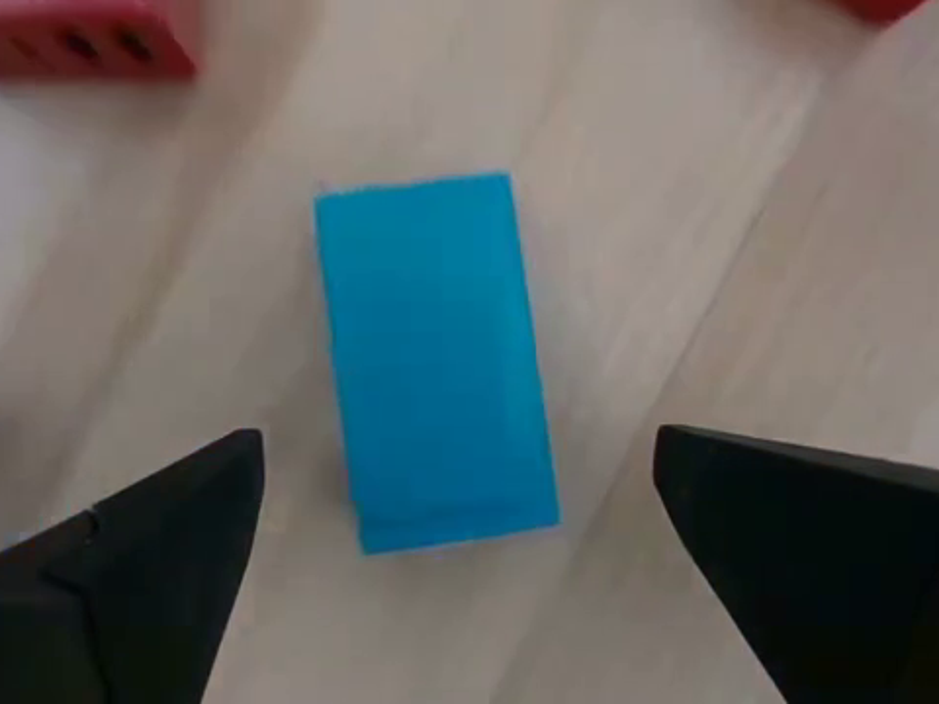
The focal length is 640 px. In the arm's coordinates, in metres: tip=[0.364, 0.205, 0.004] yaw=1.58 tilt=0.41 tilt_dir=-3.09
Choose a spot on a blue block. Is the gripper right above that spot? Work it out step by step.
Blue block: pixel (435, 364)
Spot straight below the gripper: (469, 458)
Gap right in the image: about -0.006 m
Gap up in the image: about 0.016 m
Image right, in the arm's axes = (cos(yaw), sin(yaw)) = (cos(1.58), sin(1.58)) = (-0.009, 1.000)
Image up, in the arm's axes = (-sin(yaw), cos(yaw)) = (-1.000, -0.009)
Move = gap right * image right + gap up * image up = -0.006 * (-0.009, 1.000) + 0.016 * (-1.000, -0.009) = (-0.016, -0.006) m
Goal = tip + move = (0.364, 0.205) + (-0.016, -0.006) = (0.348, 0.199) m
Length of the move = sqrt((-0.016)^2 + (-0.006)^2) = 0.017 m
Lined up (within 0.02 m)? 0.017 < 0.02, so yes
